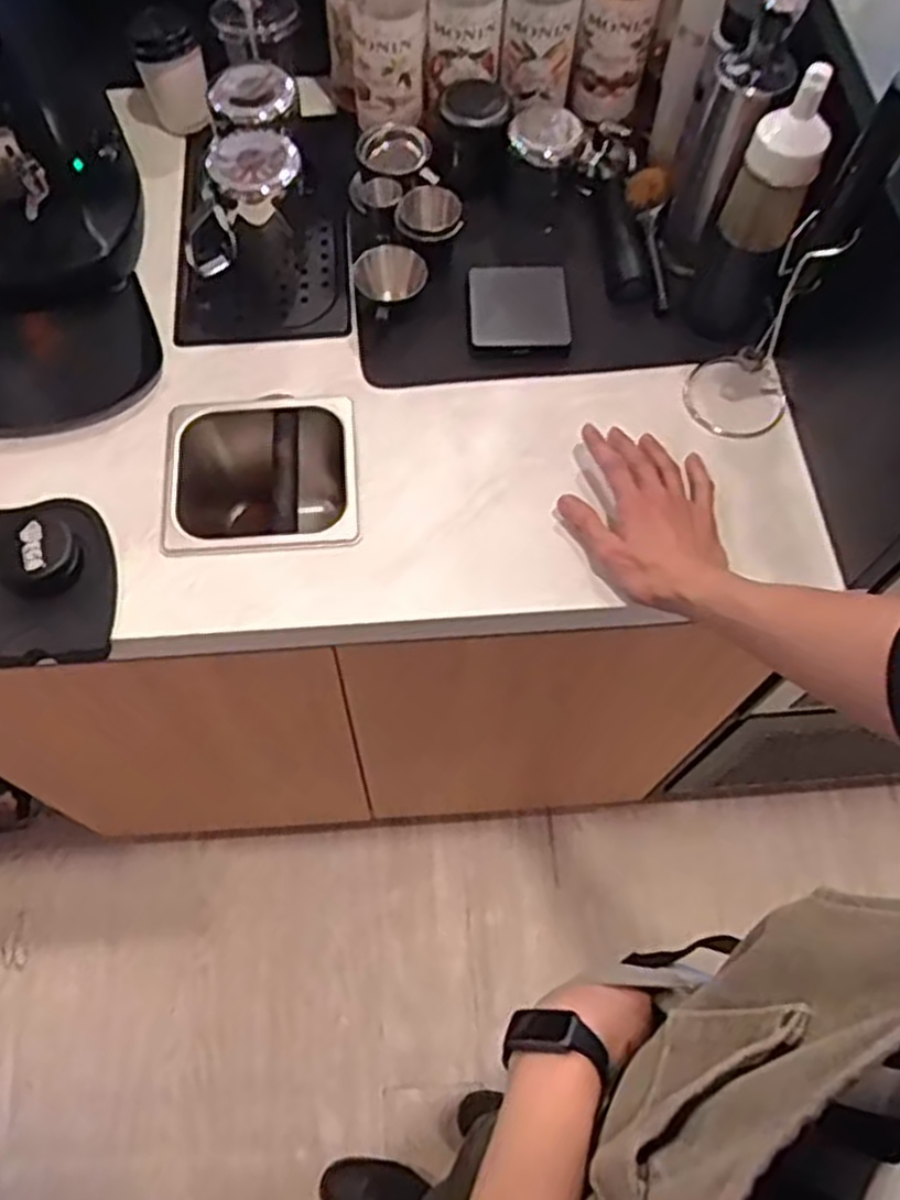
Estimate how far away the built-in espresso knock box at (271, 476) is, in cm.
84.6
